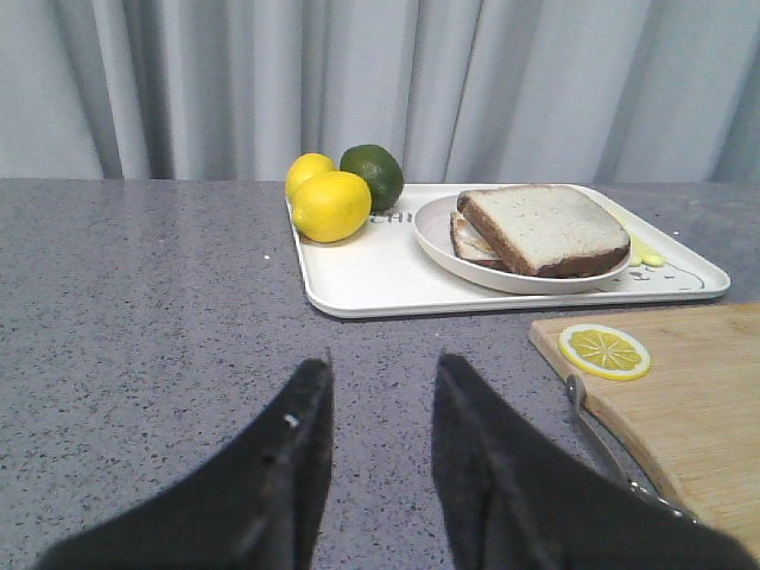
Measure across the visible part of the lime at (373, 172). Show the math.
True size ≈ 7.2 cm
Opposite edges: (353, 146), (396, 201)
Size in pixels = √((396 − 353)² + (201 − 146)²) = 70 px
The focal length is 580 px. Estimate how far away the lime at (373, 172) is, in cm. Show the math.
Distance = focal length × true size / size in pixels = 580 × 7.2 / 70 = 59.7 cm
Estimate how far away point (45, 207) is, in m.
0.571
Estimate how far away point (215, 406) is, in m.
0.340
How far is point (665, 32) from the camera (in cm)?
77.7
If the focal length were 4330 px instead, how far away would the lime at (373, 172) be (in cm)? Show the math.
Distance = focal length × true size / size in pixels = 4330 × 7.2 / 70 = 445.4 cm
